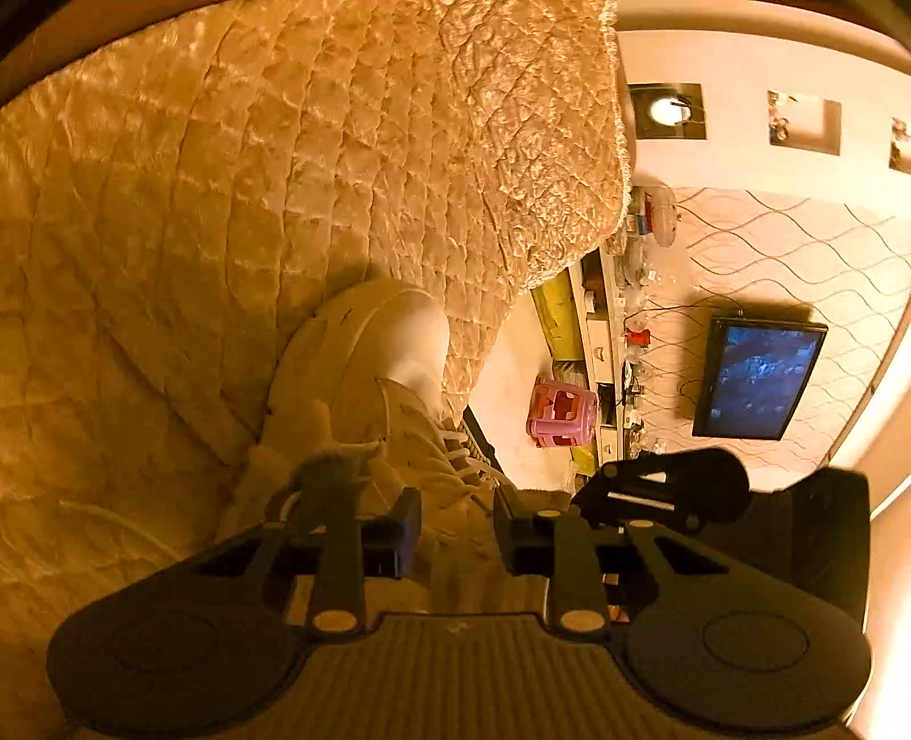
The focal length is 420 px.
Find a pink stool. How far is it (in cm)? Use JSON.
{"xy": [561, 413], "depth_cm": 193.3}
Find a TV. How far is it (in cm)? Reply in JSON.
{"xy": [758, 376], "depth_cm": 194.8}
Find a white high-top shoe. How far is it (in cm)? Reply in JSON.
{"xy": [365, 365], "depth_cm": 25.2}
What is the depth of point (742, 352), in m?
1.875
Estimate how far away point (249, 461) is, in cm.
23.2
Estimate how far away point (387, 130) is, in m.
0.323
